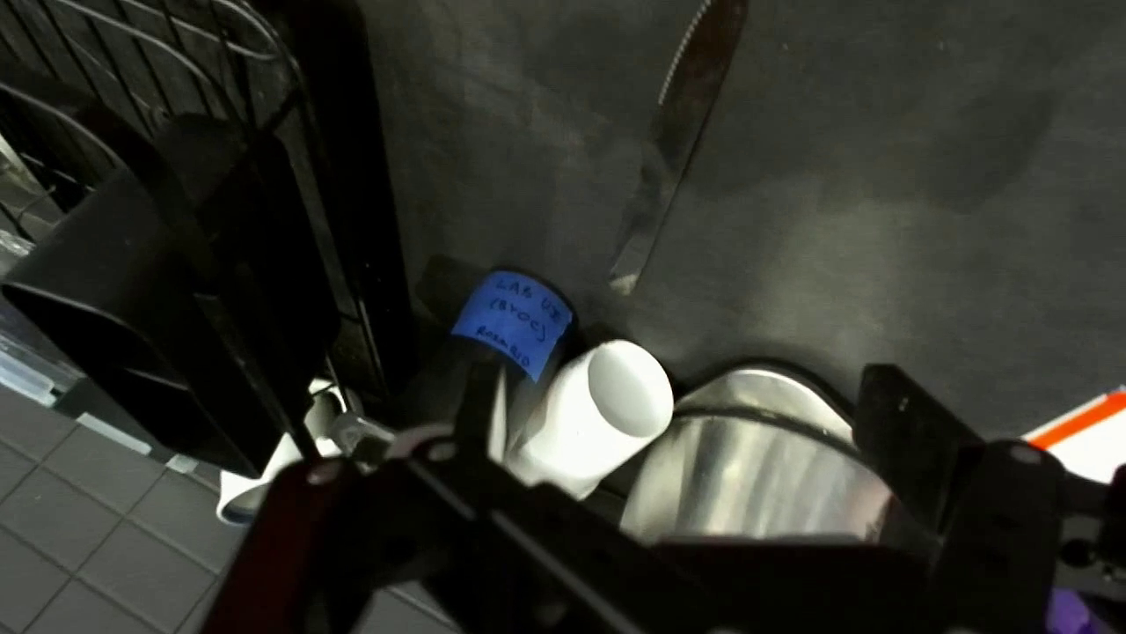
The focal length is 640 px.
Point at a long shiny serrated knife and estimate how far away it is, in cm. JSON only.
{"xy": [701, 60], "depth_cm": 21.7}
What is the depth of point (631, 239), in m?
0.30
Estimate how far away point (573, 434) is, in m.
0.34
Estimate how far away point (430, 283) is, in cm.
40.5
